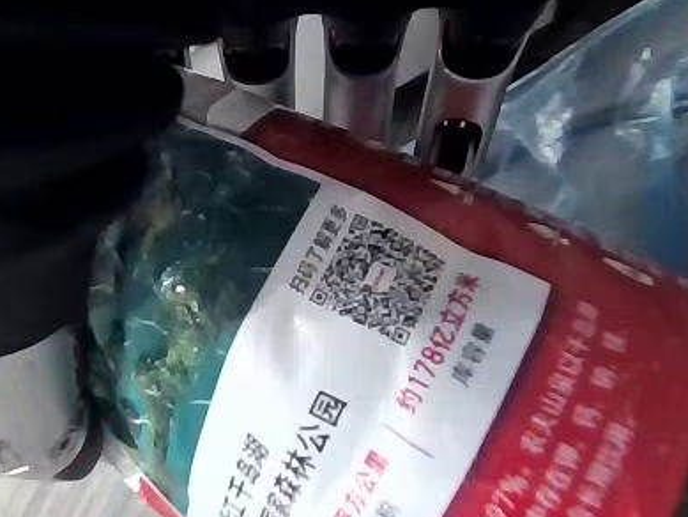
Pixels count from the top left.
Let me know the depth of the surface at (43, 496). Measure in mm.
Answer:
around 1027 millimeters
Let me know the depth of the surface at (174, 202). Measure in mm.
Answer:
around 76 millimeters
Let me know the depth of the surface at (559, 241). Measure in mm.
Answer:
around 80 millimeters
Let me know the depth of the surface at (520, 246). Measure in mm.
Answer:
around 78 millimeters
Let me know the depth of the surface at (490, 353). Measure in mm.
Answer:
around 69 millimeters
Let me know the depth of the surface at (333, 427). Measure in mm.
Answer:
around 67 millimeters
